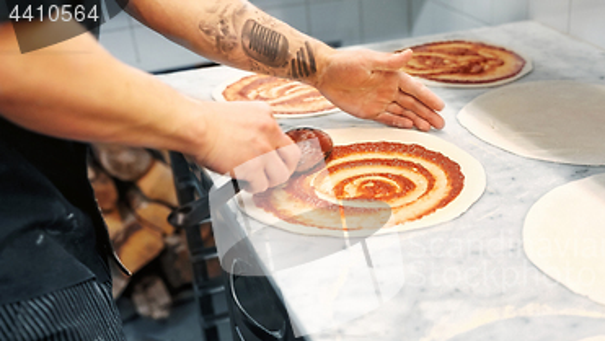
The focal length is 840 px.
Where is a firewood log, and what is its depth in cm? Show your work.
Pixel: (123, 160)
Edges: (95, 154), (149, 167)
Apparent size = √((149 - 95)² + (167 - 154)²) = 56 px
Real size ≈ 12.9 cm
Depth = focal length · real size / apparent size = 840 · 12.9 / 56 = 193.5 cm
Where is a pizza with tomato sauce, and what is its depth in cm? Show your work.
Pixel: (467, 64)
Edges: (408, 62), (530, 67)
Apparent size = √((530 - 408)² + (67 - 62)²) = 122 px
Real size ≈ 23.6 cm
Depth = focal length · real size / apparent size = 840 · 23.6 / 122 = 162.5 cm
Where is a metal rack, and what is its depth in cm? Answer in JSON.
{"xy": [209, 299], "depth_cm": 166.3}
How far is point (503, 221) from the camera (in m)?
1.14
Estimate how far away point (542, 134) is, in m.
1.34
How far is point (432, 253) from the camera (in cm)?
108.5
